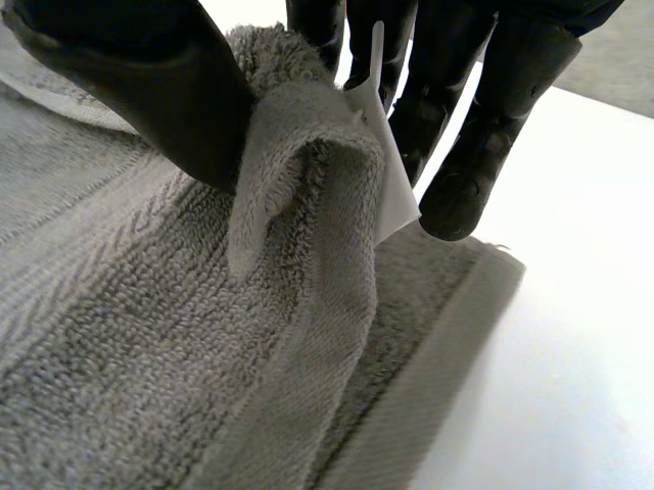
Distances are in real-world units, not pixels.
**What's the spatial distance between the spot at (x=551, y=104) and the spot at (x=611, y=20)? Reply in plain English.**
Straight-line distance, the spot at (x=551, y=104) to the spot at (x=611, y=20): 4.5 in.

**Depth reading at the spot at (x=611, y=20)? Answer in a sentence.**
The camera sees the spot at (x=611, y=20) at a depth of 17.3 in.

**What is the true 3D distance from the spot at (x=602, y=95) to the spot at (x=598, y=68)? Answer in a sentence.**
The straight-line distance between the spot at (x=602, y=95) and the spot at (x=598, y=68) is 1.2 in.

